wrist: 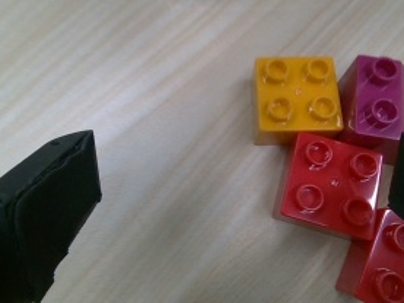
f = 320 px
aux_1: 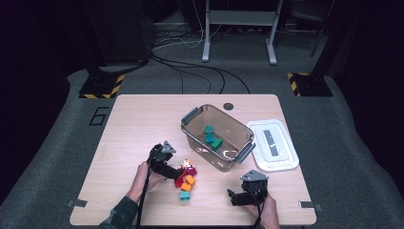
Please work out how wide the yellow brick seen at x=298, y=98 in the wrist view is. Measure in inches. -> 1.3 in
